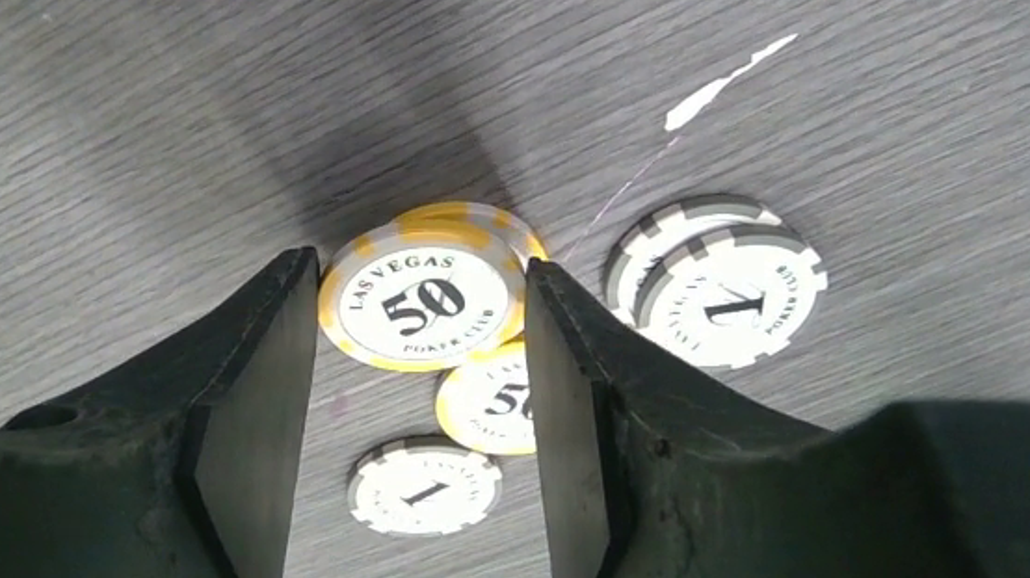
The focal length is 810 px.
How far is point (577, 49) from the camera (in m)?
0.137
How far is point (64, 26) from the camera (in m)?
0.127
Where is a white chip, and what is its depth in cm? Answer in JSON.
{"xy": [426, 486], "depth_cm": 20.2}
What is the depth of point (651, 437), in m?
0.067
